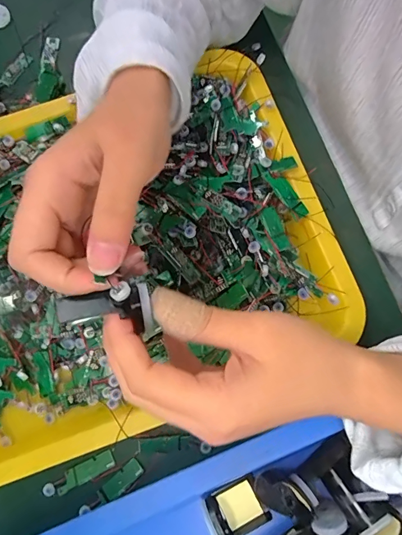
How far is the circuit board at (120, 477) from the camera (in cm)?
29.0
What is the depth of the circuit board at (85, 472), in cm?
29.1
